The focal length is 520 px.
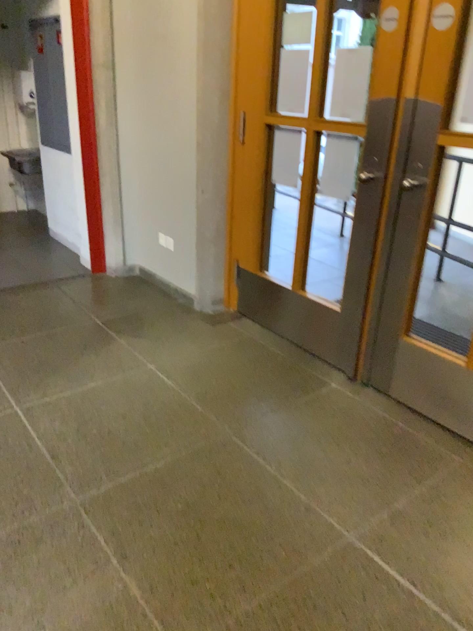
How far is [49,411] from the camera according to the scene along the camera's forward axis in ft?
7.70

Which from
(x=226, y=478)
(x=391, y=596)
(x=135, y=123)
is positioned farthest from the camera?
(x=135, y=123)

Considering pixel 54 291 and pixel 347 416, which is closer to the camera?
pixel 347 416

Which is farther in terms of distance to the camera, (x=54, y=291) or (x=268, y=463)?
(x=54, y=291)

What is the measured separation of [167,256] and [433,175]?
2.05 meters

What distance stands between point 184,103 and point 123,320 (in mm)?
1370

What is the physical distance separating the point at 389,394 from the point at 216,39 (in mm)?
2069

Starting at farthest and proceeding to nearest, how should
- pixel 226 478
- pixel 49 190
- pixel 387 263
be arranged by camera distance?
pixel 49 190
pixel 387 263
pixel 226 478

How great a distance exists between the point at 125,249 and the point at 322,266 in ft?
5.13

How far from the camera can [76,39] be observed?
347 centimetres

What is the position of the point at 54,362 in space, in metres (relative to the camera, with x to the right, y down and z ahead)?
(-0.95, 0.28, 2.75)

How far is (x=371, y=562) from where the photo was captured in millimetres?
1665

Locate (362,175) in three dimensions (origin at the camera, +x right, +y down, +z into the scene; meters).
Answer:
(0.58, -0.61, 2.41)

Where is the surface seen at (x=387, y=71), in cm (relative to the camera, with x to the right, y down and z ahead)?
(63, -98, 218)

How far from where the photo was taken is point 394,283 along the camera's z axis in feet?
7.75

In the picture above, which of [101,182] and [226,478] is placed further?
[101,182]

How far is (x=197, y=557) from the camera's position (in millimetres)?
1664

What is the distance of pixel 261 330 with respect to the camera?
3.24 m

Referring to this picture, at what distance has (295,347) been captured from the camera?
3.02 metres

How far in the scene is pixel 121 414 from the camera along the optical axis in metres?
2.35

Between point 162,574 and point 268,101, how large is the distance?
2.31m

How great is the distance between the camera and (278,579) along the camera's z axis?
159cm

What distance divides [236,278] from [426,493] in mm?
1793
